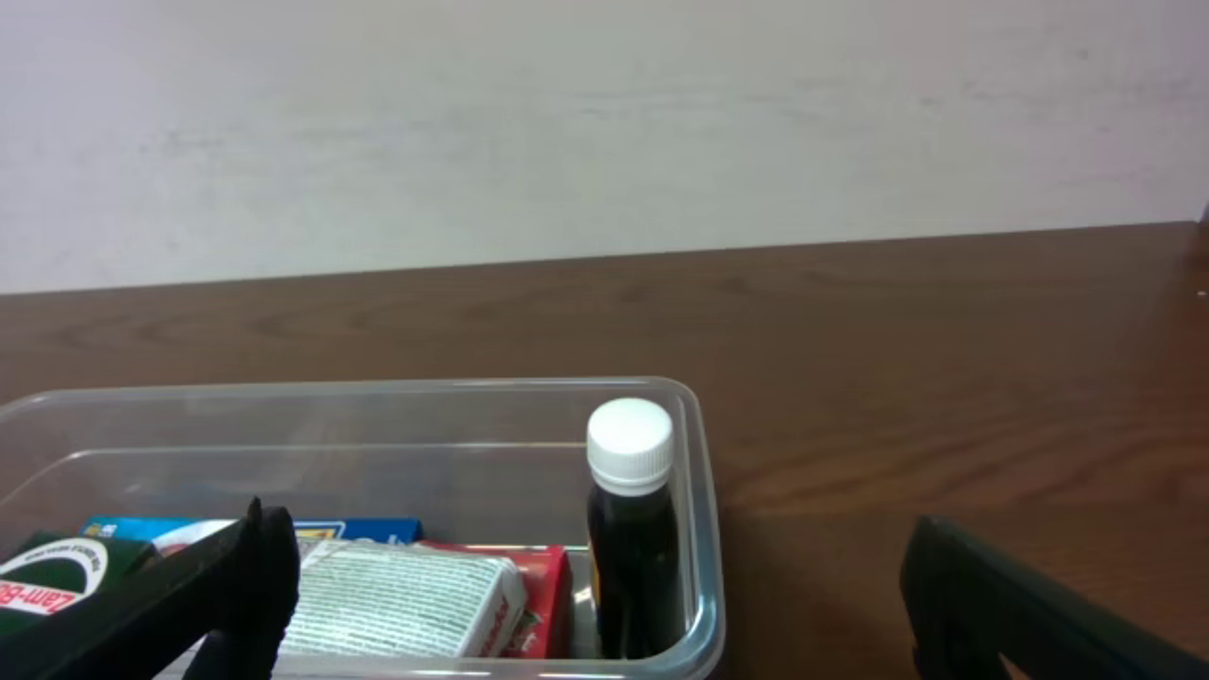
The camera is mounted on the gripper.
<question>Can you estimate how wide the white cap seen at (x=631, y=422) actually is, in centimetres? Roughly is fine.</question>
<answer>I'd say 3 cm.</answer>
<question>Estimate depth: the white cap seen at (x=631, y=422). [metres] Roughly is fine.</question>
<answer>Its depth is about 0.20 m.</answer>
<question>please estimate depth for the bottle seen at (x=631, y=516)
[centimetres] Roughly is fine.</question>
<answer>Somewhere near 20 cm.</answer>
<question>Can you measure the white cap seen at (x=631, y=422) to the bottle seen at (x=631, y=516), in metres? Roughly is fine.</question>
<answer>The distance is about 0.03 m.</answer>
